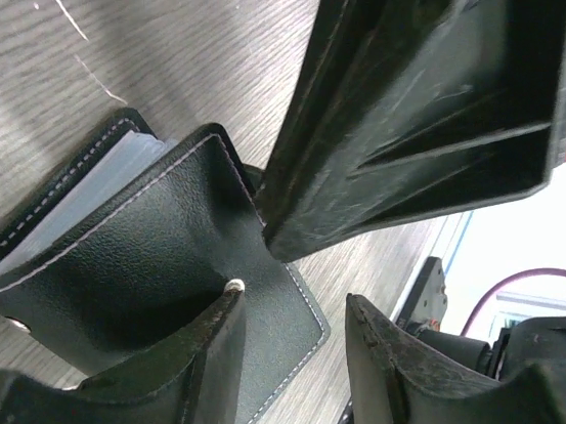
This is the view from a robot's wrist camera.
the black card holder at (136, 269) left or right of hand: left
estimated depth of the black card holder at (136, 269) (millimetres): 124
